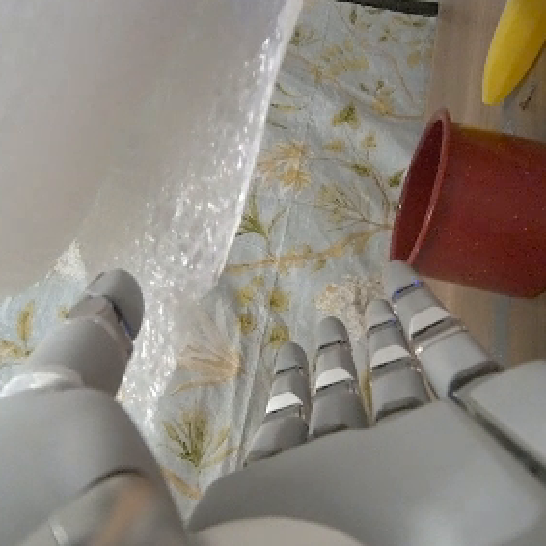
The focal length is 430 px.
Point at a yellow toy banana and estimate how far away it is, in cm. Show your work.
Location: (531, 31)
Endpoints: (500, 16), (545, 42)
Size in the image = √((545 - 500)² + (42 - 16)²) = 52 px
Real size ≈ 3.5 cm
Distance from the camera = focal length · real size / size in the image = 430 · 3.5 / 52 = 28.9 cm
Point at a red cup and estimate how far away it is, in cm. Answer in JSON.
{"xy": [496, 209], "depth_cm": 21.6}
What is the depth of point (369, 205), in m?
0.624
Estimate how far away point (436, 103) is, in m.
0.602
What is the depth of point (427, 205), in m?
0.279
